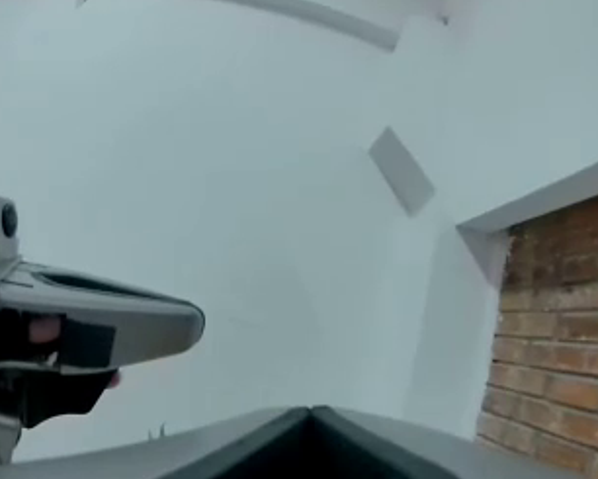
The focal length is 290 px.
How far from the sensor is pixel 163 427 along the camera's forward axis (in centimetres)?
59.1

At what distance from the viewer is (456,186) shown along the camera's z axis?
0.693m

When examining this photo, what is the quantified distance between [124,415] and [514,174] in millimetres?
1037

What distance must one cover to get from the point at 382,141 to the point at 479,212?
0.331 meters

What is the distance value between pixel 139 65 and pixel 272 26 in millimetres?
471

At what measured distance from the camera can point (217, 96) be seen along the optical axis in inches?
32.74

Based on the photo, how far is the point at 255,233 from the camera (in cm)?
75.8

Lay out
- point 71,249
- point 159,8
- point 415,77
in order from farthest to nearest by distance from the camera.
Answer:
point 159,8 > point 415,77 > point 71,249

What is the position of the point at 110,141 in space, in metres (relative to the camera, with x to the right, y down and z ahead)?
(-0.537, -0.285, 0.749)

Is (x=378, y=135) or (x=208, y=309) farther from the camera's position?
(x=378, y=135)

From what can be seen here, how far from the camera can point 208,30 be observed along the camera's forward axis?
0.887m

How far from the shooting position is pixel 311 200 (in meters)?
0.805

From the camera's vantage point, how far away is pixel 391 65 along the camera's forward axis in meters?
0.960

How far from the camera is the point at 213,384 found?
65.3 cm

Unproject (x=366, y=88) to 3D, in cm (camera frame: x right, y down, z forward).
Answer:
(22.4, -51.2, 93.0)

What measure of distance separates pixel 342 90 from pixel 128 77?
687 millimetres

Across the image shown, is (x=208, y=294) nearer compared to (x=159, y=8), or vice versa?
(x=208, y=294)

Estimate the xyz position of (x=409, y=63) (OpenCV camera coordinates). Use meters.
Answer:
(0.344, -0.563, 0.832)

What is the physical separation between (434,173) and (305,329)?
1.714 ft

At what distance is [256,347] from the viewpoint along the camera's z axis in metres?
0.691

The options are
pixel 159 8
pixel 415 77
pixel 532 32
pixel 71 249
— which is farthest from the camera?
pixel 159 8

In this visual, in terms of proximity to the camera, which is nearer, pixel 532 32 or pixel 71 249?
pixel 532 32

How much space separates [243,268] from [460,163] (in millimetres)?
626
